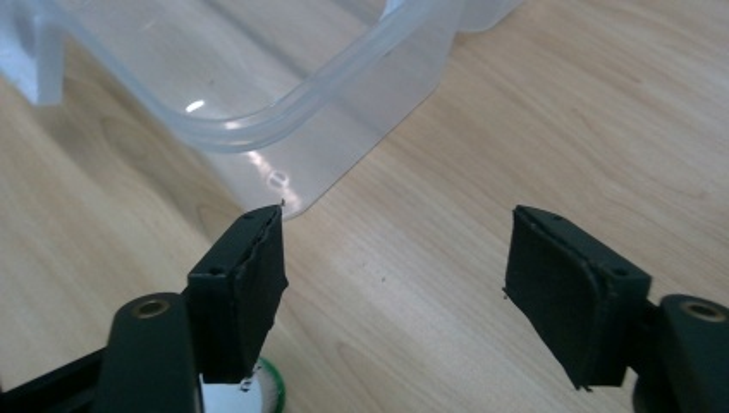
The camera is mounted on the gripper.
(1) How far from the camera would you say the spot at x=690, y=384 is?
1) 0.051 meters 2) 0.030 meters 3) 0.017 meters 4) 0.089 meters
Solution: 1
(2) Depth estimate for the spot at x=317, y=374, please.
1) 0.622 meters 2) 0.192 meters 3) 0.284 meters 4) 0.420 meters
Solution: 2
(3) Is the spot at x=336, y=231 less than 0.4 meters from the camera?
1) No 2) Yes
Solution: 2
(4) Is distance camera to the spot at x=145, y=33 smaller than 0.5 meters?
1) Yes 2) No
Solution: 1
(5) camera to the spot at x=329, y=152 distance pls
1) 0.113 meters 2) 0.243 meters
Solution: 2
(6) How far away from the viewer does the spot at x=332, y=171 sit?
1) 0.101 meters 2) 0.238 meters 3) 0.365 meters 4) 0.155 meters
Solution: 2
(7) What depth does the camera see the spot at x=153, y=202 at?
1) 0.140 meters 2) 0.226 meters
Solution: 2
